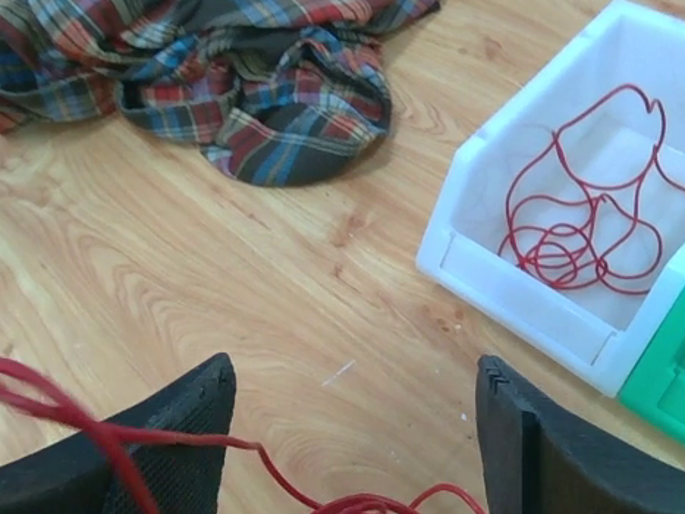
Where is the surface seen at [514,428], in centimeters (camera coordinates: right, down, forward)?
(3.0, 3.0, 10.7)

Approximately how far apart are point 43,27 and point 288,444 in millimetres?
322

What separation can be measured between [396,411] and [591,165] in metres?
0.192

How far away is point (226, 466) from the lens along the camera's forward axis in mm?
323

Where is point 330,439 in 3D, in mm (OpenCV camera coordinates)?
(-6, 94, 319)

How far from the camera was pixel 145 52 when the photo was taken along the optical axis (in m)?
0.459

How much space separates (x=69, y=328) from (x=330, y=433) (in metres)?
0.184

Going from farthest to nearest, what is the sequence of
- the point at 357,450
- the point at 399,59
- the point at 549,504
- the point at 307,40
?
the point at 399,59 > the point at 307,40 > the point at 357,450 > the point at 549,504

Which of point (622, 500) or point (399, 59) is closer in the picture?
point (622, 500)

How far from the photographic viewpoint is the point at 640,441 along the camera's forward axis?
0.935 feet

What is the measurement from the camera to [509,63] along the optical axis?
45.0 cm

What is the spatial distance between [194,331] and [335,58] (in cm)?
20.2

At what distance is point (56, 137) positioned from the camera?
50.5 centimetres

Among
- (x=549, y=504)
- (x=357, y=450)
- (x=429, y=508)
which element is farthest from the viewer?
(x=357, y=450)

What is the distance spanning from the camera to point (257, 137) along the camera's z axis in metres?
0.432

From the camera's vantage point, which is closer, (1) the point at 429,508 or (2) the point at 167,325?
(1) the point at 429,508

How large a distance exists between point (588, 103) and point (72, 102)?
0.359 meters

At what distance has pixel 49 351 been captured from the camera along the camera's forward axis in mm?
389

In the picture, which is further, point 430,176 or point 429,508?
point 430,176

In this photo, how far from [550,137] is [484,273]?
3.69 inches

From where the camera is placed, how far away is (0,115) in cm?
49.3

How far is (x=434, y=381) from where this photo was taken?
1.066 ft

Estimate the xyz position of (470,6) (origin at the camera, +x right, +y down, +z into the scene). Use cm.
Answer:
(10.0, -19.4, 49.4)
